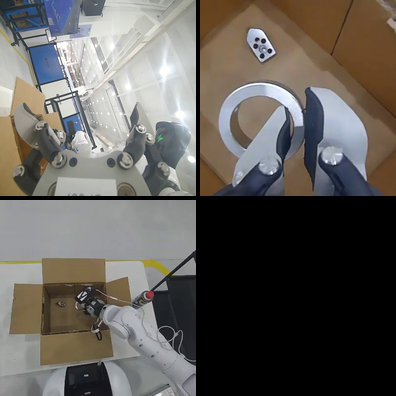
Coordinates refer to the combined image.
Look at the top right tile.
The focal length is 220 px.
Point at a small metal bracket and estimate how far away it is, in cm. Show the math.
Pixel: (261, 44)
Edges: (250, 28), (268, 59)
Span in the image = √((268 − 250)² + (59 − 28)²) = 36 px
Real span ≈ 4.6 cm
Depth = focal length × real span / span in the image = 220 × 4.6 / 36 = 28.1 cm
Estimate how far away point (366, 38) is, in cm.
19.3
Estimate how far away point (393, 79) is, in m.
0.211
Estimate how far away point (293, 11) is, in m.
0.273
